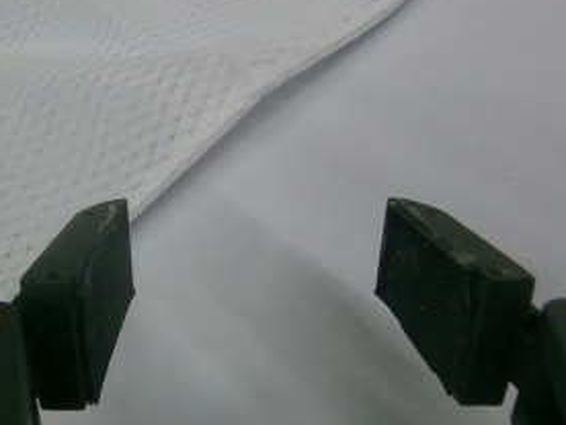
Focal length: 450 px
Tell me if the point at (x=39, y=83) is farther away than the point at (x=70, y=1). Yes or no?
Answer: No
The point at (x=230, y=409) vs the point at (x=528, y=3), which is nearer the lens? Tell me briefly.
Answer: Closer: the point at (x=230, y=409)
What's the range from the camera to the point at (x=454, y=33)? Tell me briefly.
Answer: Approximately 182 millimeters.
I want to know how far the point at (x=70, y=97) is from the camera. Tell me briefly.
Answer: Maybe 184 millimeters.
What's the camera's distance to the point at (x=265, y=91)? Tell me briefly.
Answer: Somewhere near 172 millimeters.
